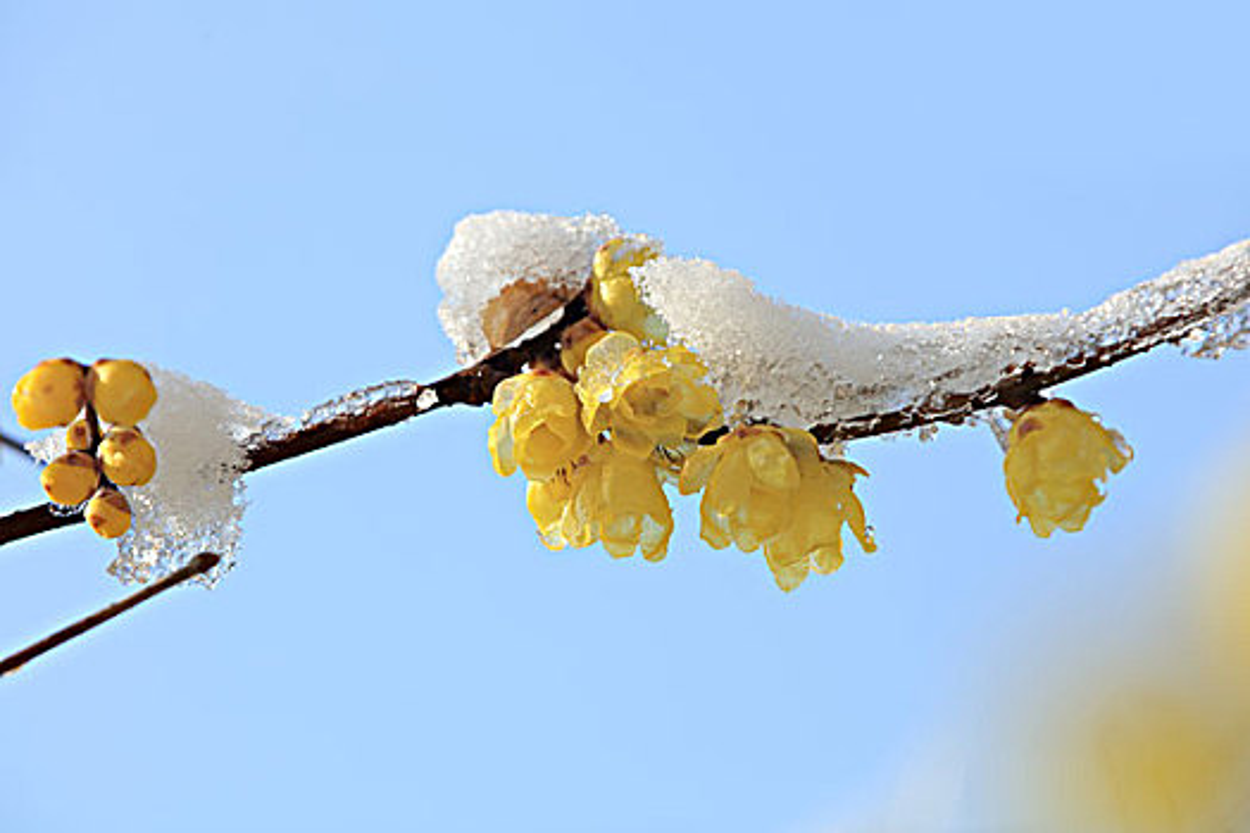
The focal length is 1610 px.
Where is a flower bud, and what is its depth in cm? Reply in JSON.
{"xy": [1060, 465], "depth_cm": 22.1}
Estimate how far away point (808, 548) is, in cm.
23.3
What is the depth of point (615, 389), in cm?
22.1
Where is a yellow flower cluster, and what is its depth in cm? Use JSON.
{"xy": [655, 443], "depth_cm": 22.9}
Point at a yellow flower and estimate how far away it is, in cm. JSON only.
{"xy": [817, 515], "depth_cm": 23.2}
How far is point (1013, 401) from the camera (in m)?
0.227
